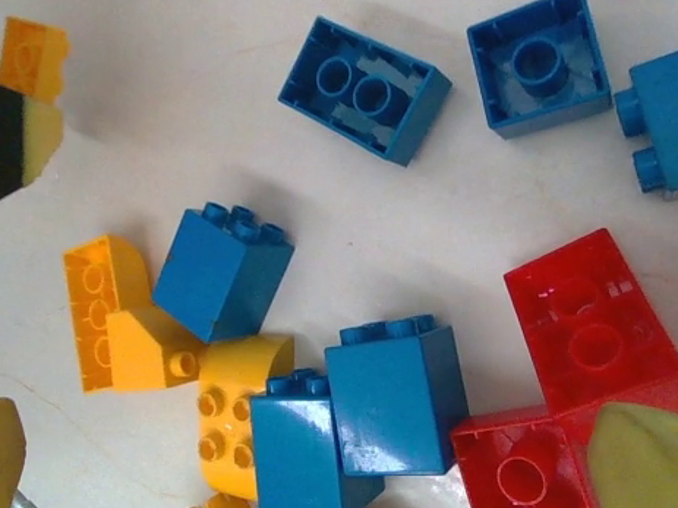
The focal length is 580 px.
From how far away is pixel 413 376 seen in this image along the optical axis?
16.6cm

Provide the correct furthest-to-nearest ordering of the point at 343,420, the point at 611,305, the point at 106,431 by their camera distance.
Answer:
the point at 106,431, the point at 343,420, the point at 611,305

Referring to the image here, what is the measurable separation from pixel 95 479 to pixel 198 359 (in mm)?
104

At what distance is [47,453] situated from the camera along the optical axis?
0.953 feet

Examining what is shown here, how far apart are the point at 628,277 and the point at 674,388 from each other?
0.101ft

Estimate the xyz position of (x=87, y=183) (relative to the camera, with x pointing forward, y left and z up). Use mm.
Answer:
(277, 126, 35)

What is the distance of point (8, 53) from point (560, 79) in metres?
0.220

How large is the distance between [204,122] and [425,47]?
10.0 cm

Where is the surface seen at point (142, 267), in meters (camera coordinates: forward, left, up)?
(0.252, 0.088, -0.006)

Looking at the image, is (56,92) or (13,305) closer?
(56,92)

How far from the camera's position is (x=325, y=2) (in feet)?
0.707

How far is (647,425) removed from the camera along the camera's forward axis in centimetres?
8.6

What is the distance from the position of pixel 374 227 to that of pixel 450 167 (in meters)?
0.034

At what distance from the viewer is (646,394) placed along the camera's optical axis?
0.457ft

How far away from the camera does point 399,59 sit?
0.178 meters

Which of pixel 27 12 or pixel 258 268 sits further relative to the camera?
pixel 27 12

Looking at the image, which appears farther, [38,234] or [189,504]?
[38,234]

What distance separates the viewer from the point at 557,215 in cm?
17.8

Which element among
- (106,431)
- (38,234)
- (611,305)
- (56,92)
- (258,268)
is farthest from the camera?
(38,234)

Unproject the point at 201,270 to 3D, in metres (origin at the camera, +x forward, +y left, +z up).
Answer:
(0.203, 0.049, -0.006)

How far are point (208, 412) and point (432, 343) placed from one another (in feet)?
0.302

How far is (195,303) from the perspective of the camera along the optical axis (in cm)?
20.3

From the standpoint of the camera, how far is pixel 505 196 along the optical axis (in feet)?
0.607
